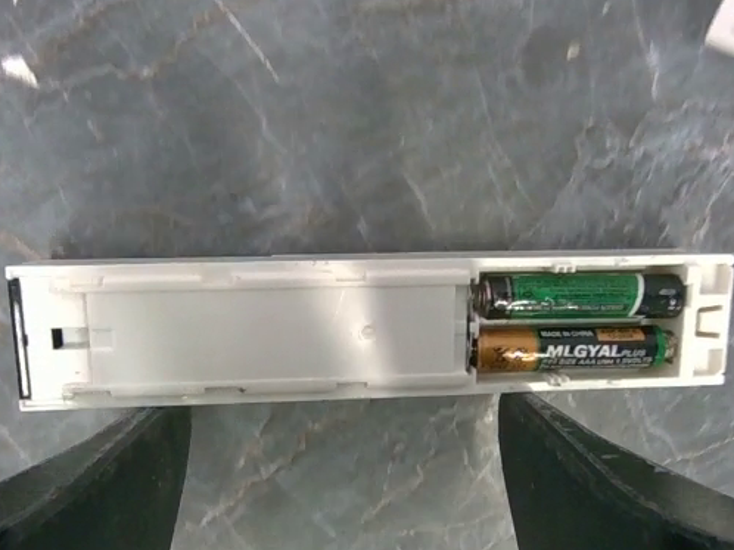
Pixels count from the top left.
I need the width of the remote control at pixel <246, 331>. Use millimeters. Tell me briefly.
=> The remote control at pixel <246, 331> is roughly 29 mm across.
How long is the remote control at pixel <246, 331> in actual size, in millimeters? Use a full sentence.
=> The true length of the remote control at pixel <246, 331>, not its pixel size, is 148 mm.
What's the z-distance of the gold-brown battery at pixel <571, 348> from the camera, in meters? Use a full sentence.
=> The camera is separated from the gold-brown battery at pixel <571, 348> by 0.134 m.
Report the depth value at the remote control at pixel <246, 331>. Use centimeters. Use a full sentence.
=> From where the picture was taken, the remote control at pixel <246, 331> is about 12.5 cm away.
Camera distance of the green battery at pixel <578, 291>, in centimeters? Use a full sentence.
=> The range from the camera to the green battery at pixel <578, 291> is 13.2 cm.
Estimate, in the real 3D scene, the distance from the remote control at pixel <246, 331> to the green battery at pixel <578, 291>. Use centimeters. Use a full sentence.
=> The segment joining the remote control at pixel <246, 331> and the green battery at pixel <578, 291> has a length of 6.8 cm.
